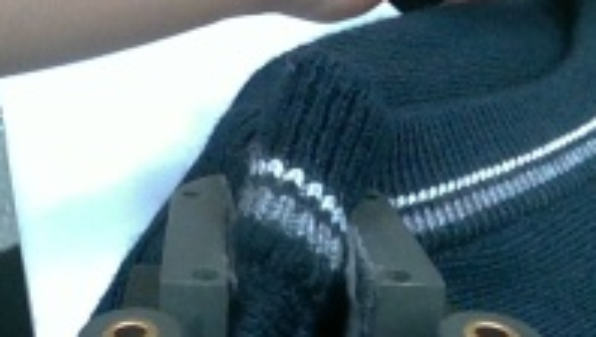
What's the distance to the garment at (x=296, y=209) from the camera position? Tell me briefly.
Somewhere near 9.6 centimetres.
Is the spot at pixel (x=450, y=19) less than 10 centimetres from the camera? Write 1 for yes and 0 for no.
0
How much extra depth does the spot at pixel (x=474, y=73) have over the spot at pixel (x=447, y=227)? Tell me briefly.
Roughly 4.5 centimetres farther from the camera.
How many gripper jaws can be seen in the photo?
Two
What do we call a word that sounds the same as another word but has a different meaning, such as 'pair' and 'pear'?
Such a word is called a homophone.
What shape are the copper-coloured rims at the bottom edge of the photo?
Round, like rings
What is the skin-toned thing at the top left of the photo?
It looks like part of a person's bare arm.
